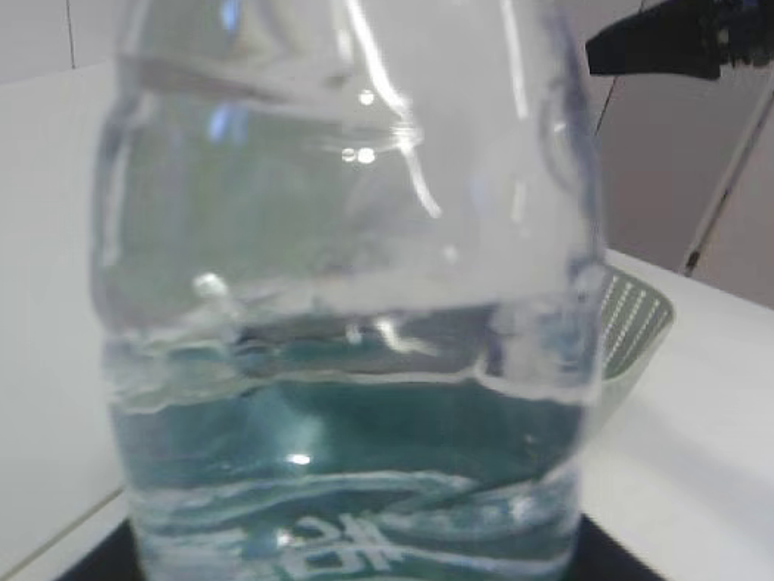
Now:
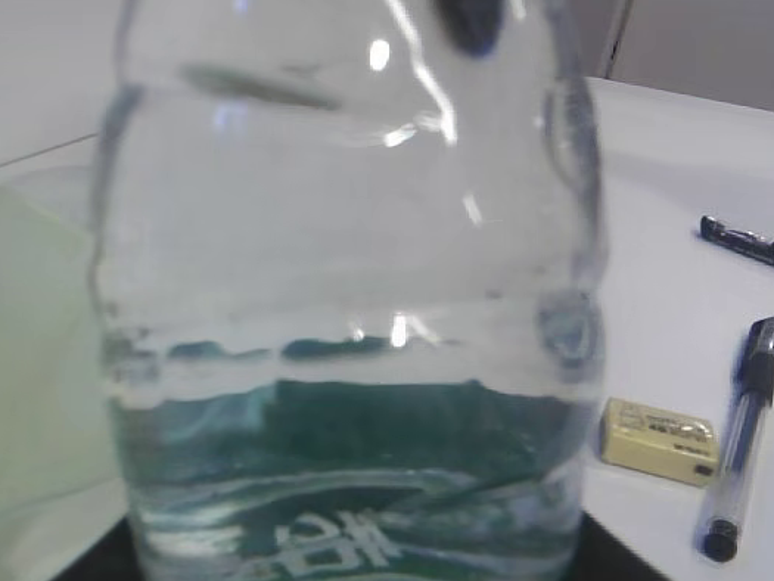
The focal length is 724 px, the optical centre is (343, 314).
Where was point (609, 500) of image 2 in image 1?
out of view
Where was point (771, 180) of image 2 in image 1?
out of view
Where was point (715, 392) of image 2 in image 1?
out of view
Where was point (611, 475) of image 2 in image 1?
out of view
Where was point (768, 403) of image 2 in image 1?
out of view
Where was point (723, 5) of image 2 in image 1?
out of view
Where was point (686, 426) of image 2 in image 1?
out of view
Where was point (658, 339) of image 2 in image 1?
out of view
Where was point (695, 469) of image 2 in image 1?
out of view
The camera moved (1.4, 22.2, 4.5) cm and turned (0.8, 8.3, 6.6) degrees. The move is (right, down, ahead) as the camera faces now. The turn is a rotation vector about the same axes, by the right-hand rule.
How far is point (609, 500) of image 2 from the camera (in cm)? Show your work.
Match in image 1: out of view, so can't triangulate
Depth ≈ 23.2 cm
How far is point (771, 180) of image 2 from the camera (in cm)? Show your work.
Match in image 1: out of view, so can't triangulate
Depth ≈ 52.4 cm
